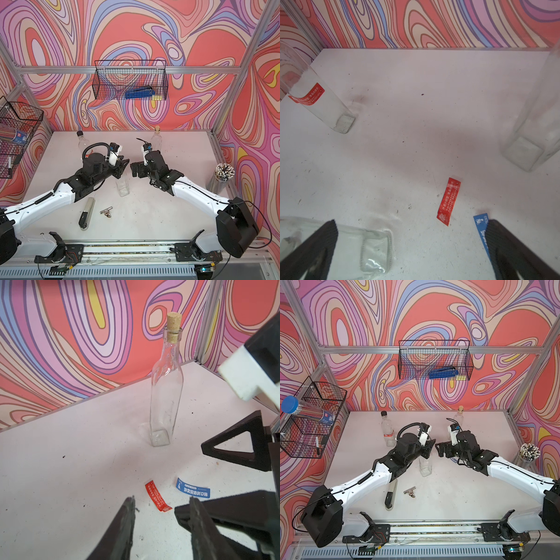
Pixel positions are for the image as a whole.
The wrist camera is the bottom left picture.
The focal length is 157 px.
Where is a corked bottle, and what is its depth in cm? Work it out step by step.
Pixel: (165, 396)
Edge pixels: (164, 445), (170, 312)
Size in pixels = √((170 − 164)² + (445 − 312)²) = 133 px
Actual size ≈ 27.9 cm
Depth = focal length × actual size / size in pixels = 157 × 27.9 / 133 = 32.9 cm
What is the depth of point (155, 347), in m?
0.612
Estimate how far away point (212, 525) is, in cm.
7.1
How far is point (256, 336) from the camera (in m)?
0.097
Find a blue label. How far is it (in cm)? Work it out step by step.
Pixel: (192, 490)
Edge pixels: (176, 483), (210, 495)
Size in pixels = √((210 − 176)² + (495 − 483)²) = 36 px
Actual size ≈ 7.3 cm
Depth = focal length × actual size / size in pixels = 157 × 7.3 / 36 = 31.8 cm
